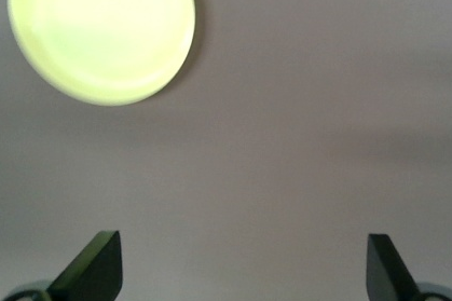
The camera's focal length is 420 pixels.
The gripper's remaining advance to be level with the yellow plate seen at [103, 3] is 27.4 cm.
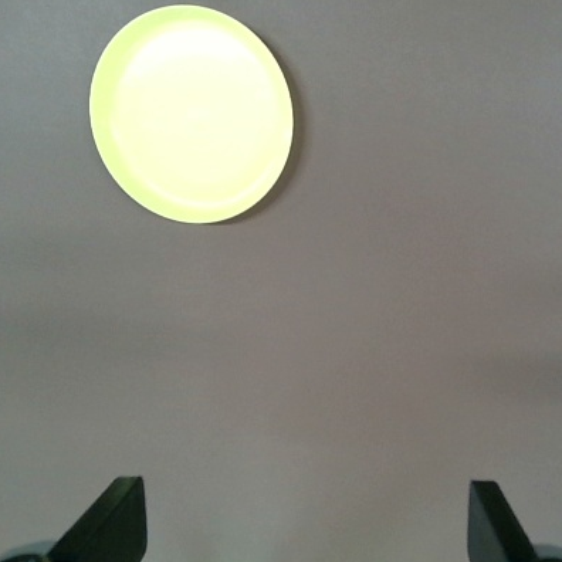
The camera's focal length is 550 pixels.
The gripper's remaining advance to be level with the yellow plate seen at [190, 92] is 35.5 cm.
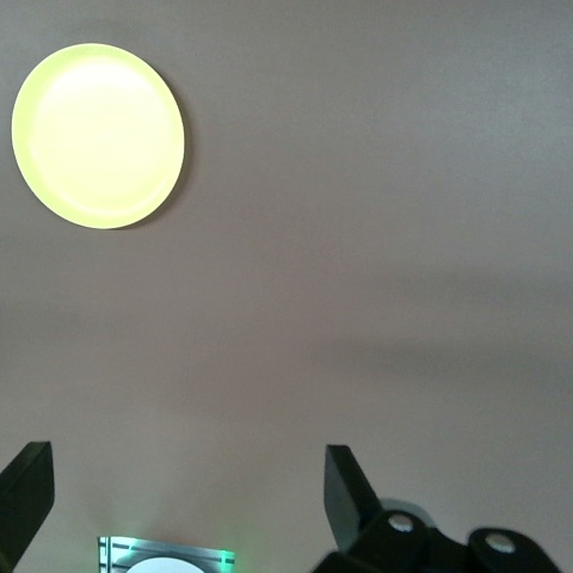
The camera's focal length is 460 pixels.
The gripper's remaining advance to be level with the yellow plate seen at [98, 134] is 35.4 cm.
